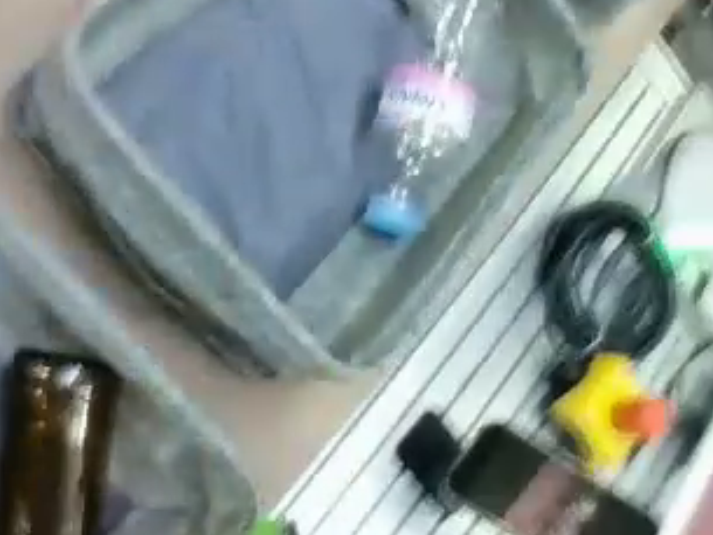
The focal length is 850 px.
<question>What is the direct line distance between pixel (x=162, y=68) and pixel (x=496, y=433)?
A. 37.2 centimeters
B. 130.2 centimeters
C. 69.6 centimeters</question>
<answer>A. 37.2 centimeters</answer>
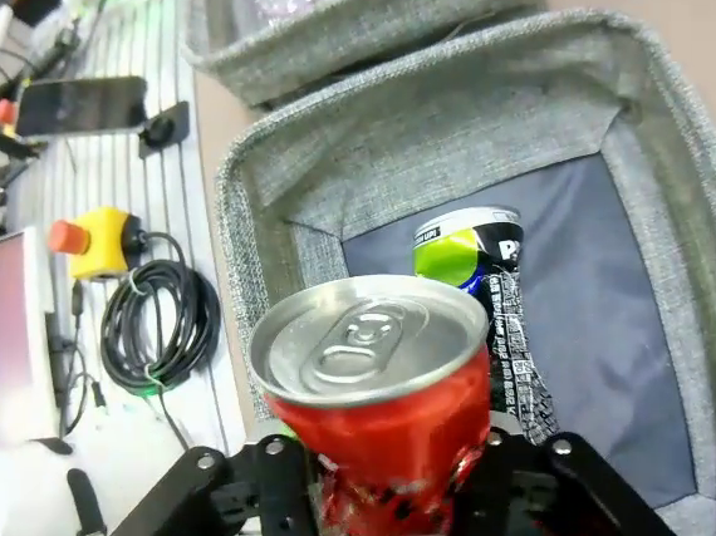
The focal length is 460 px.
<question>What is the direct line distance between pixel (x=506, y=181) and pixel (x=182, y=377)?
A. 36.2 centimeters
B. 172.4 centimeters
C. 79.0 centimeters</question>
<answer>A. 36.2 centimeters</answer>
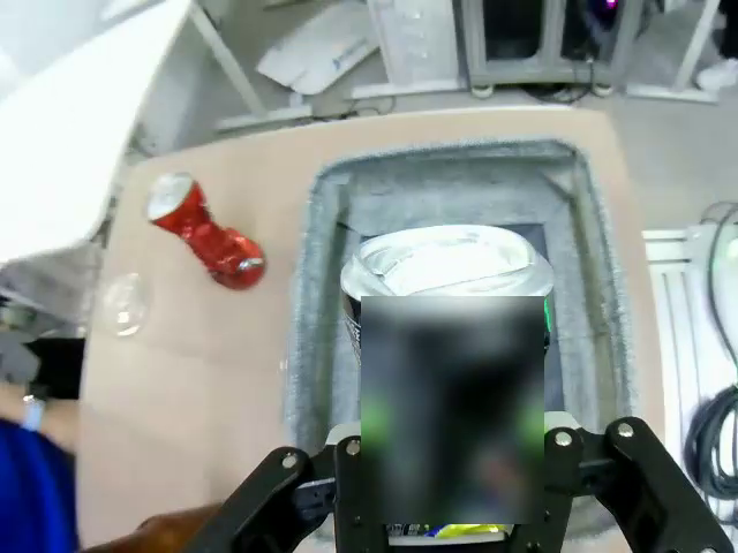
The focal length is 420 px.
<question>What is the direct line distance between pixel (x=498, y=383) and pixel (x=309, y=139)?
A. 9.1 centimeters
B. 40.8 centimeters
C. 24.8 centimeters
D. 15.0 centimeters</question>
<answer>B. 40.8 centimeters</answer>
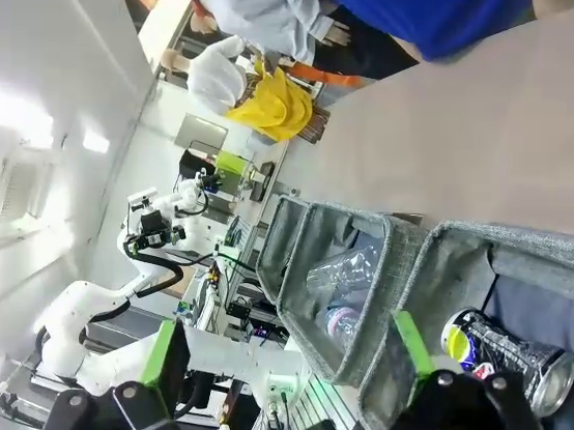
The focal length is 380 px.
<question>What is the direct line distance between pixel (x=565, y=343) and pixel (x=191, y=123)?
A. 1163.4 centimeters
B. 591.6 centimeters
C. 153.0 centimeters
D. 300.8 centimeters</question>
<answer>B. 591.6 centimeters</answer>
